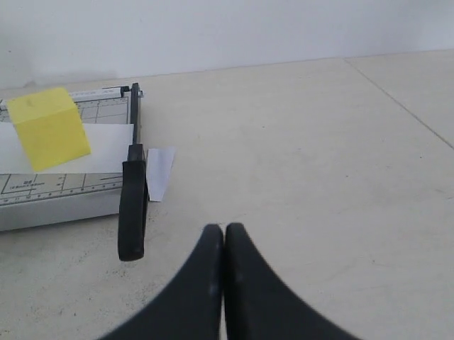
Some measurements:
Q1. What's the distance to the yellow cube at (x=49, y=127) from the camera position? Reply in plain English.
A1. 0.355 m, roughly.

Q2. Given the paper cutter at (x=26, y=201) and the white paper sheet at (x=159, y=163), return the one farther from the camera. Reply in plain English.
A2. That's the white paper sheet.

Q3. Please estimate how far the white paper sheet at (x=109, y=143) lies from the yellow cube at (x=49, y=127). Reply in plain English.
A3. Approximately 0.070 m.

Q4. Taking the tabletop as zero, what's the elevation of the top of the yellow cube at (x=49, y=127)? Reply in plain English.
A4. It reaches 0.096 m.

